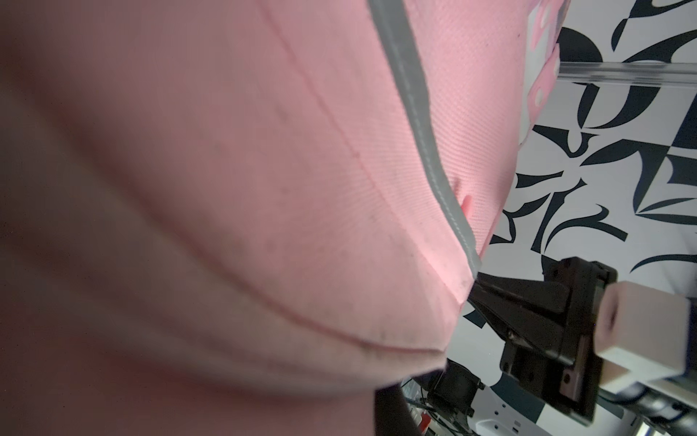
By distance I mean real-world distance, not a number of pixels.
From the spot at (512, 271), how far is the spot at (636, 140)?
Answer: 420 millimeters
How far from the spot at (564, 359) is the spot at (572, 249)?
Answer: 652 millimeters
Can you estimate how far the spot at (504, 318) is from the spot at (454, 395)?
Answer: 368 millimeters
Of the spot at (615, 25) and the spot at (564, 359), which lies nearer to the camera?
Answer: the spot at (564, 359)
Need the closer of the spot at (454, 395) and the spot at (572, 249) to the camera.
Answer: the spot at (454, 395)
